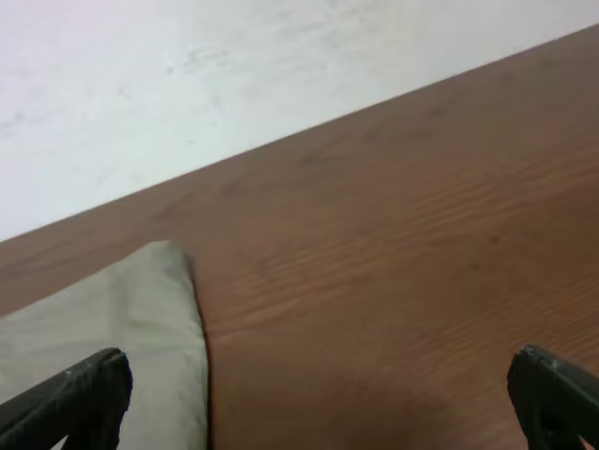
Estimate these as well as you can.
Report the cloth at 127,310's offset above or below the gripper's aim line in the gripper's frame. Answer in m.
0.139 down

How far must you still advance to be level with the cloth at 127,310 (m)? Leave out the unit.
0.199

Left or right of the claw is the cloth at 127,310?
left

